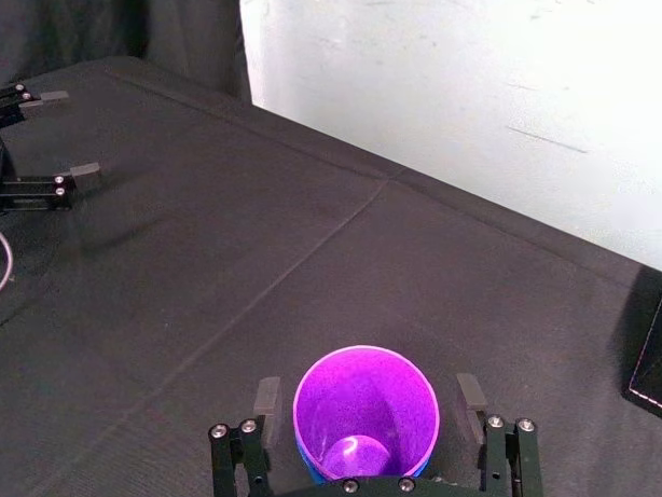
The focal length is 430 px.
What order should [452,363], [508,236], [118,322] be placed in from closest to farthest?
[452,363] < [118,322] < [508,236]

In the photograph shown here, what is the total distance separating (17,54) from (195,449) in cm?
68.2

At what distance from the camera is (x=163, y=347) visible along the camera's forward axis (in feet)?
1.042

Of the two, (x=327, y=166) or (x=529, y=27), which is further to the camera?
(x=529, y=27)

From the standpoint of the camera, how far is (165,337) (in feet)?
1.063

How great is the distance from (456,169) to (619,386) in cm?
52.9

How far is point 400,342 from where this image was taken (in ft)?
1.049

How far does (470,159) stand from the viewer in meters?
0.734

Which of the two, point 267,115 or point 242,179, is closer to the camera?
point 242,179

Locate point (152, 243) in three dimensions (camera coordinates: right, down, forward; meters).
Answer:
(-0.167, -0.005, 0.401)

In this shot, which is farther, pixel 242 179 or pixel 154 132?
pixel 154 132

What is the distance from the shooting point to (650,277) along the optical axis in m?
0.365

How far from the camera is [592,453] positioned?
0.850 ft

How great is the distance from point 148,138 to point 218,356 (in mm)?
350

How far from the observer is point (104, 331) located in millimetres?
328

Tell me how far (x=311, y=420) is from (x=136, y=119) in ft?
1.710

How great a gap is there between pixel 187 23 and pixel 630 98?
2.352 ft

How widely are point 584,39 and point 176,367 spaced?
1.974 feet

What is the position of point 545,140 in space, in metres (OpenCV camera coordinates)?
(0.323, -0.163, 0.632)

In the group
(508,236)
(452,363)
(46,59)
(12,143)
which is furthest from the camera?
(46,59)

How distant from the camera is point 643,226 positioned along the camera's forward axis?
0.602 m

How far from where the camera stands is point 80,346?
31.9cm

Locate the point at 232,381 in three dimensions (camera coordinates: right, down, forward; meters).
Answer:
(-0.069, 0.093, 0.298)
